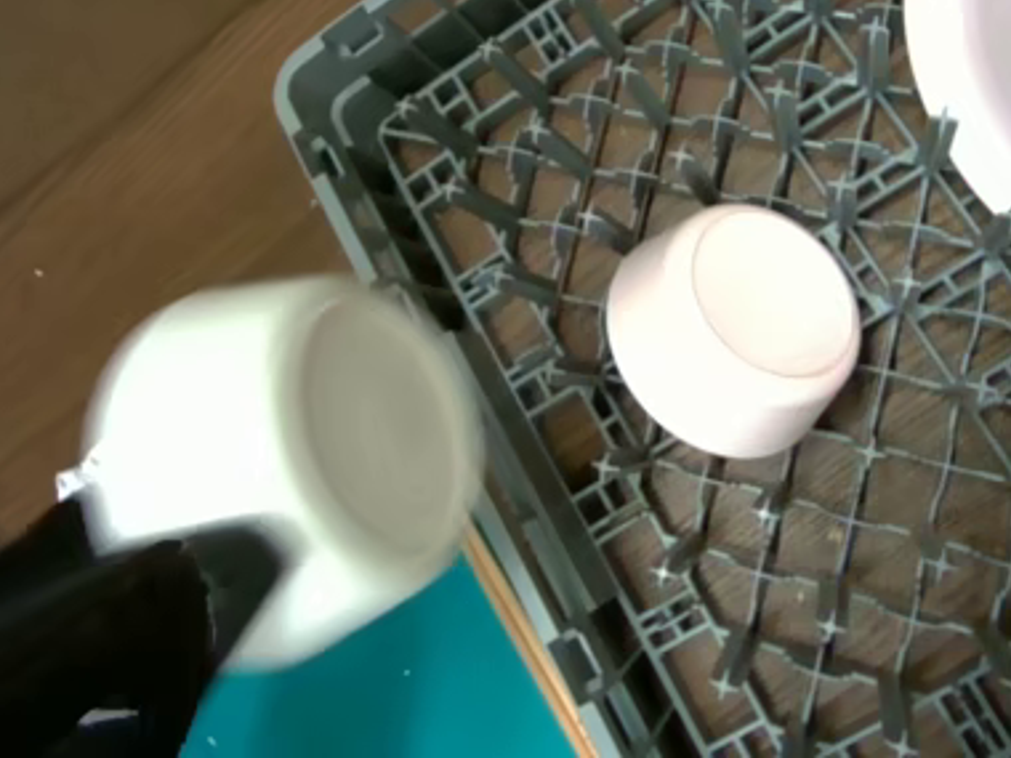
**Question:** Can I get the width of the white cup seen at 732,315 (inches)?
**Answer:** About 4.4 in.

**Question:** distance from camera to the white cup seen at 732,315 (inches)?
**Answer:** About 14.4 in.

